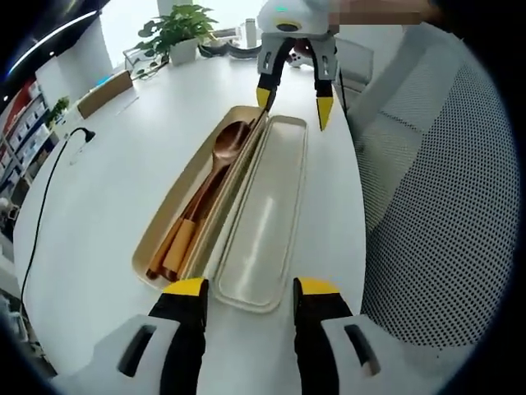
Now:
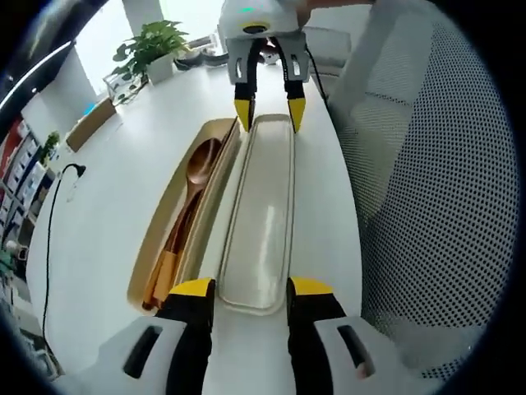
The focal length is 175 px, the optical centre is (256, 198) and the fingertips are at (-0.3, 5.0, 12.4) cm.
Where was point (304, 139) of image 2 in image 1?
[322, 142]
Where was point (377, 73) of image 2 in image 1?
[398, 96]
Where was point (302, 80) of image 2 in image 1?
[331, 80]
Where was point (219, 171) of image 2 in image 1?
[246, 153]
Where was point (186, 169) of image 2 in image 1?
[213, 145]
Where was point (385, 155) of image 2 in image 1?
[393, 173]
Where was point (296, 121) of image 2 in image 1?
[323, 118]
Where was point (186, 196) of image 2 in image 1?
[211, 168]
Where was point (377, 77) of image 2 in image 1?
[398, 100]
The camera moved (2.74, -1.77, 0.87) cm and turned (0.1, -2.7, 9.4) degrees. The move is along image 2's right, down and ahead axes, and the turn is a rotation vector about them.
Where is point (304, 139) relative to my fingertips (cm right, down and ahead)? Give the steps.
In image 1: (322, 142)
Lens distortion: too large to triangulate
Estimated depth ~ 20.6 cm
Right of the camera ~ 6.1 cm
Down from the camera ~ -7.5 cm
From the fingertips = (right, down, depth) - fingertips = (6.1, -7.5, 20.6) - (-0.3, 5.0, 12.4) = (6.4, -12.5, 8.2) cm
Would the fingertips close on that exact spot? no
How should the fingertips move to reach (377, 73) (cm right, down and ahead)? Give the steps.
In image 1: (398, 96)
Lens distortion: too large to triangulate
Estimated depth ~ 13.7 cm
Right of the camera ~ 15.6 cm
Down from the camera ~ -16.0 cm
From the fingertips = (right, down, depth) - fingertips = (15.6, -16.0, 13.7) - (-0.3, 5.0, 12.4) = (15.9, -21.0, 1.3) cm
Would the fingertips close on that exact spot? no
